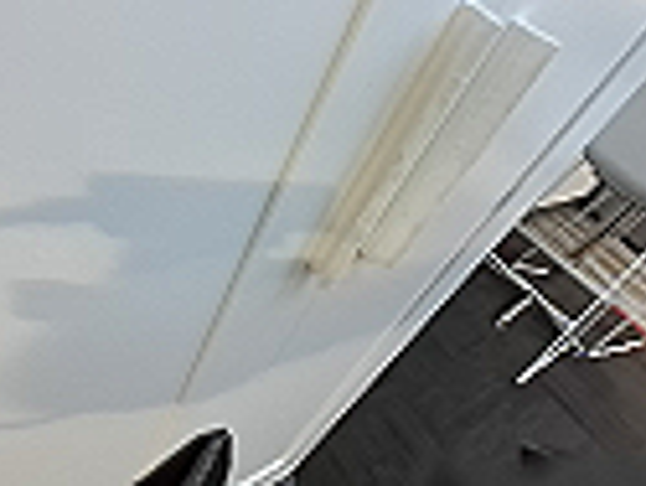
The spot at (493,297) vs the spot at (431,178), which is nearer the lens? The spot at (431,178).
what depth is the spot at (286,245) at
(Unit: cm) 35.5 cm.
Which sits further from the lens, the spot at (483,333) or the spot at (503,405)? The spot at (483,333).
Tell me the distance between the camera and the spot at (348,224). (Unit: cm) 34.4 cm.
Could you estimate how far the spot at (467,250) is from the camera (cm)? 65.8 cm.
